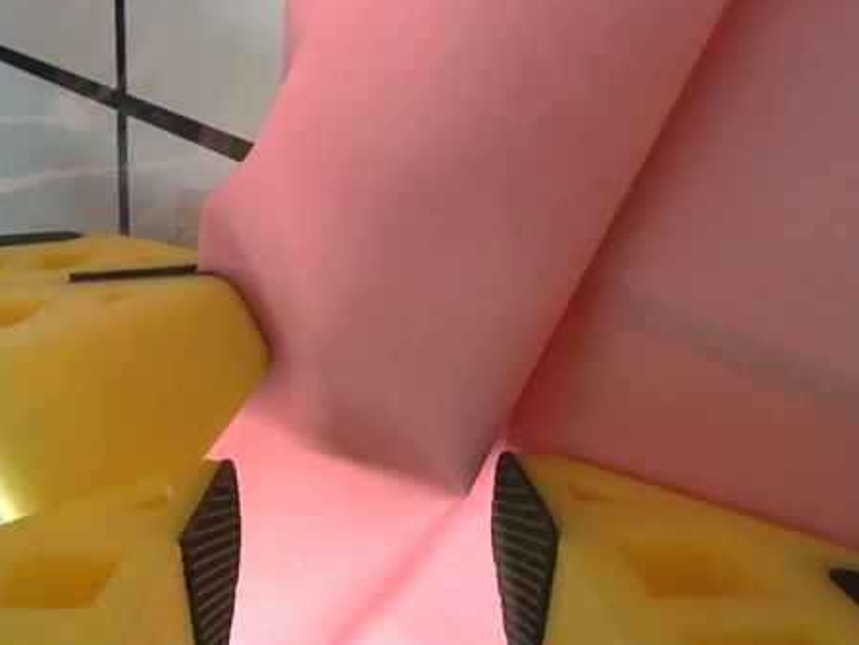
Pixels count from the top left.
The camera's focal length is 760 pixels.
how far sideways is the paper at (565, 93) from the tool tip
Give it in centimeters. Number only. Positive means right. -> 2.1
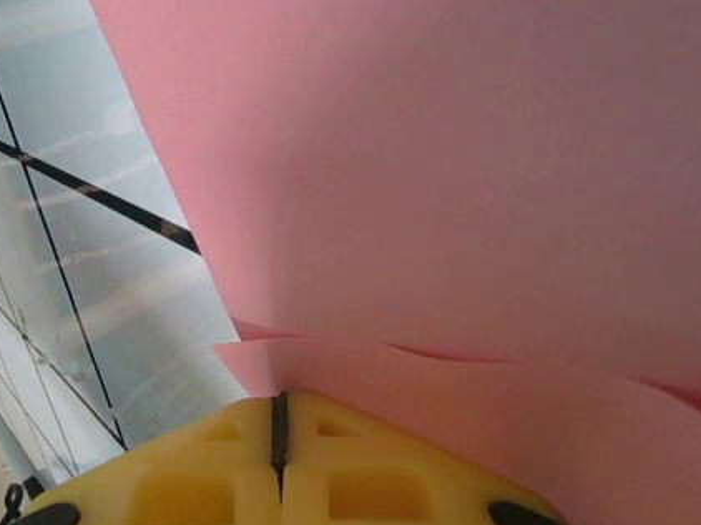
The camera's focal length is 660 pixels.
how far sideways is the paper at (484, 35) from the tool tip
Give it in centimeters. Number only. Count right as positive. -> 1.4
